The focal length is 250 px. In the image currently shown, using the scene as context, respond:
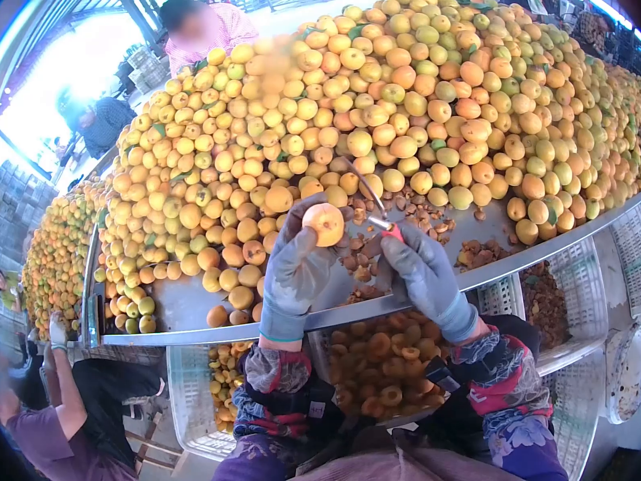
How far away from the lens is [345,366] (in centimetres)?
50.9

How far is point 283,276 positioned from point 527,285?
81.1cm

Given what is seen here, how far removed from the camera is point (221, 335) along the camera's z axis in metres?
0.373

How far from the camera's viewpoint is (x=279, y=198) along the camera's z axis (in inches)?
17.51

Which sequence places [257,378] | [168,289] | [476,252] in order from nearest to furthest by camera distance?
[257,378], [476,252], [168,289]

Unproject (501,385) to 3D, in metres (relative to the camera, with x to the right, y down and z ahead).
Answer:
(0.216, 0.174, 0.196)

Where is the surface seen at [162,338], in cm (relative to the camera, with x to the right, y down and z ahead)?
(-32.7, 20.1, 40.3)

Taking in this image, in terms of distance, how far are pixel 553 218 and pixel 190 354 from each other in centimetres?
103.8

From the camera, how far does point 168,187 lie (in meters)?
0.492

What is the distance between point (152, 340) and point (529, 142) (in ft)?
2.896

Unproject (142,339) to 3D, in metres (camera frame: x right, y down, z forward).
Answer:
(-0.404, 0.221, 0.415)

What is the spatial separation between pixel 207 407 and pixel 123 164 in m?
0.807

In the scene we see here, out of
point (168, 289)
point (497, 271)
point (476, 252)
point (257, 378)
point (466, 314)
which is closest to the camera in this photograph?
point (466, 314)

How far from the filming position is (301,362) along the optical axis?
11.30 inches

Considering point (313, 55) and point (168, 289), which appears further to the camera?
point (168, 289)

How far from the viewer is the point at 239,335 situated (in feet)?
1.217

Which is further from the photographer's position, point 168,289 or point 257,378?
point 168,289

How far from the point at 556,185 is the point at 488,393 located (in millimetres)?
393

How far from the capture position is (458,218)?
1.362ft

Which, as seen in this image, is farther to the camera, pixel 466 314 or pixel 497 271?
pixel 497 271

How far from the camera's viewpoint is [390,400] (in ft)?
1.421

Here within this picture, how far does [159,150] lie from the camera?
17.61 inches

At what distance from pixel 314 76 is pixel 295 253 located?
37.7 centimetres
